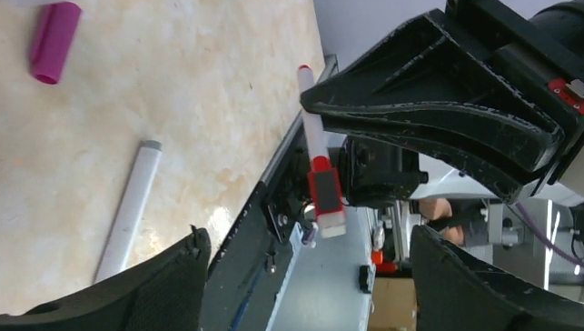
* **viewer distance to the surface at (297,178) (centimetres):** 48
* **the surface at (69,264) range from camera (centimetres):** 20
* **Euclidean distance the surface at (472,27) to the surface at (91,325) (centimetres):** 20
* **the surface at (91,325) z-depth (centimetres):** 7
